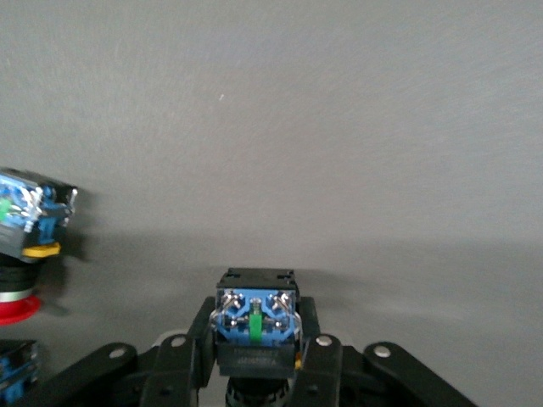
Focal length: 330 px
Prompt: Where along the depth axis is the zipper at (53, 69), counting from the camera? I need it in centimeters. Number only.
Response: not in the image

Prompt: Say which is more distant from the camera: point (170, 164) or point (218, 345).
Response: point (170, 164)

Prompt: What's the camera's distance to the black-blue button at (255, 322)? I need it in centimeters. Number only.
Response: 13.4

Prompt: Tell me how far into the scene point (13, 181) sits, measured from the camera. I need it in centimeters. Number only.
Response: 16.0

